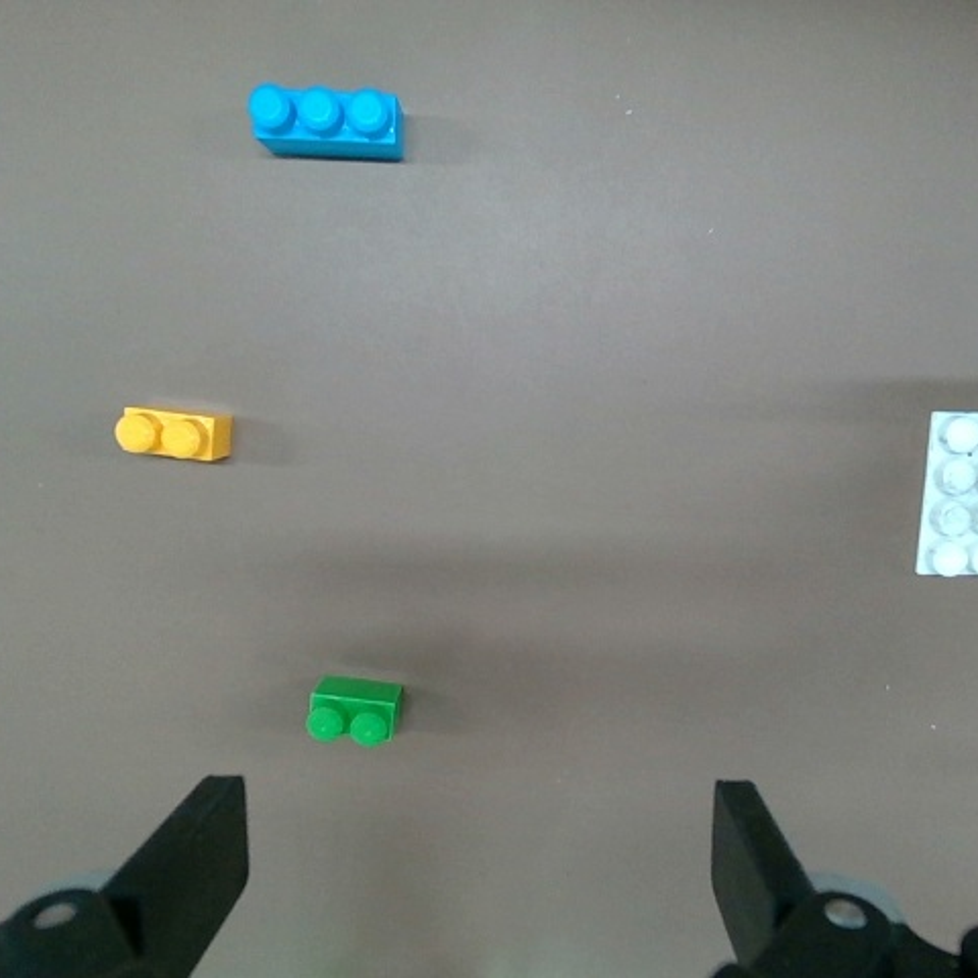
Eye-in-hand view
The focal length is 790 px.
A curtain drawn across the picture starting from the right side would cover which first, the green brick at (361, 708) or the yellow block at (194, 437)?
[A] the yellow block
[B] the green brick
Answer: B
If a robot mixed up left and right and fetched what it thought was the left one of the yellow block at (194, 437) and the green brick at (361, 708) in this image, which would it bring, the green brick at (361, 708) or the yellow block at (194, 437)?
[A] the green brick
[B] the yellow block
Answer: A
